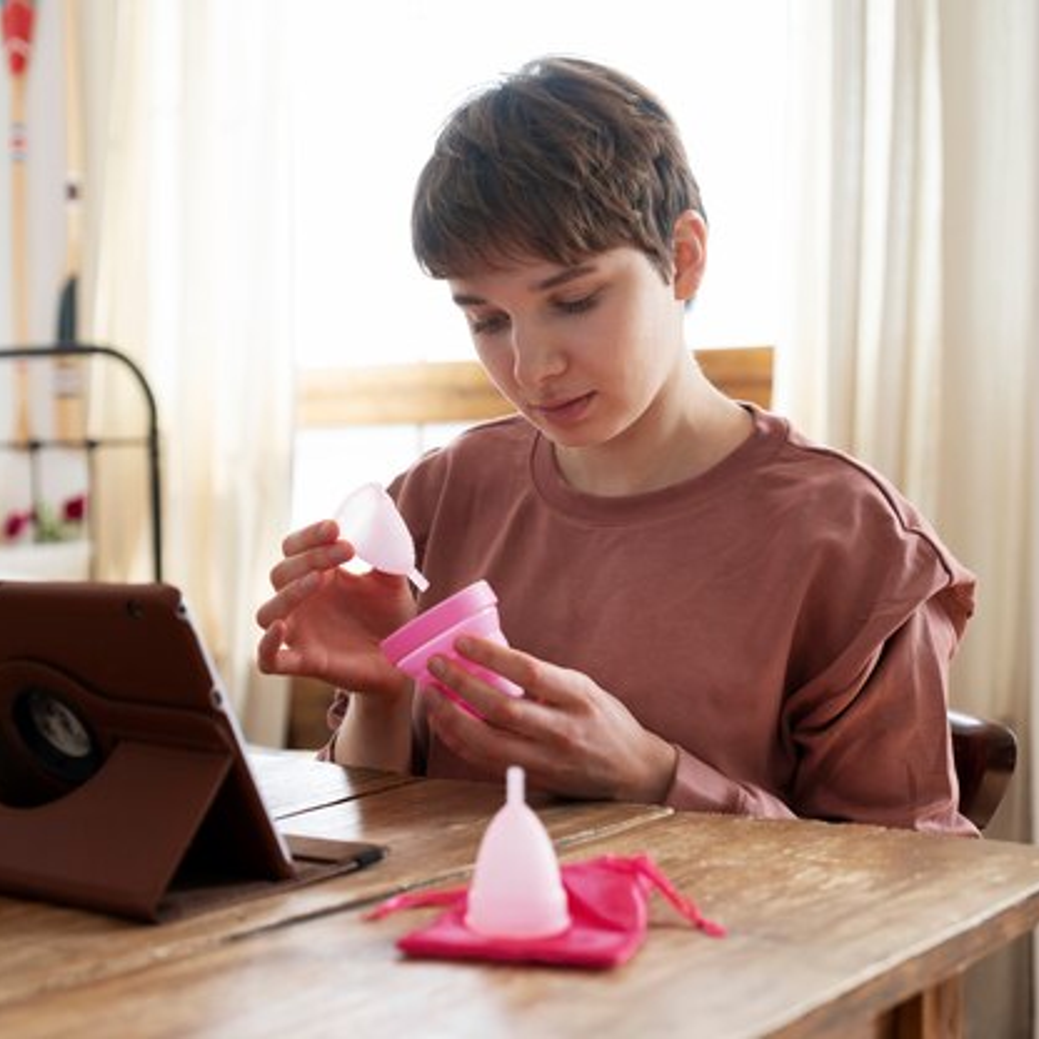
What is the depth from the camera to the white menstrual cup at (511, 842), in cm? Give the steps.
Edges: (517, 766), (517, 940)
Real span across the line of sight ≈ 8.1 cm
Span in pixels = 940 - 766 = 174 px
Focal length ≈ 1870 px
Distance = focal length · real span / span in pixels = 1870 · 8.1 / 174 = 87.1 cm
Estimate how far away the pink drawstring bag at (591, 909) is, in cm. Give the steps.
Edges: (400, 954), (690, 899)
Real span across the line of sight ≈ 13.9 cm
Span in pixels = √((690 - 400)² + (954 - 899)²) = 295 px
Distance = focal length · real span / span in pixels = 1870 · 13.9 / 295 = 88.1 cm
